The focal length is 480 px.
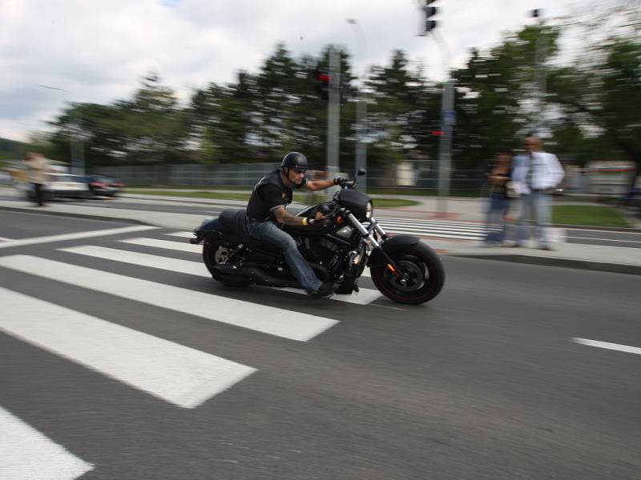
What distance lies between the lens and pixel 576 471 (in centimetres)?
228

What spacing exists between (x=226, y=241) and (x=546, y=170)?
564 cm

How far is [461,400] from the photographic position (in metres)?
2.98

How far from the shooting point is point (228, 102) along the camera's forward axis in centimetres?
4831

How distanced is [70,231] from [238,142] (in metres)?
37.6

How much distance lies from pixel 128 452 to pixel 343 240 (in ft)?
9.77

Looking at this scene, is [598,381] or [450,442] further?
[598,381]

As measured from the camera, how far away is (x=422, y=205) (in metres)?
22.9

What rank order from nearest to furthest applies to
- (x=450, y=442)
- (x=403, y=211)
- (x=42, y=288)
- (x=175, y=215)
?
(x=450, y=442)
(x=42, y=288)
(x=175, y=215)
(x=403, y=211)

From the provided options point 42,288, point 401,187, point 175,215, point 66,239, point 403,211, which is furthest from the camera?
point 401,187

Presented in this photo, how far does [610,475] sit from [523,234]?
6.90 meters

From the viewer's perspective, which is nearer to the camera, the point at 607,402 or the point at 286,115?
the point at 607,402

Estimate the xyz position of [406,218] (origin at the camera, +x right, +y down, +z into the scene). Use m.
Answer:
(2.89, -0.74, 16.23)

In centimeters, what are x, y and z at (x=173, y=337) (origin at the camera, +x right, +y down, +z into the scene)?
(-123, 81, 405)

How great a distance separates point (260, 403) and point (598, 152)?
83.9 ft

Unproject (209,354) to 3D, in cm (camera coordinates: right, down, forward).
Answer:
(-85, 87, 369)

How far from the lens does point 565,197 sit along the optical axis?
27156 millimetres

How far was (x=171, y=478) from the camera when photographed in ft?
7.23

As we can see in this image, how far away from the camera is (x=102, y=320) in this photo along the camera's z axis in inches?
176

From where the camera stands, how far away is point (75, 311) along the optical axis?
474 cm

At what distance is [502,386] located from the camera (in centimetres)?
320

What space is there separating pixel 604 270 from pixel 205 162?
3759 cm

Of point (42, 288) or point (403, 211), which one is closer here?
point (42, 288)
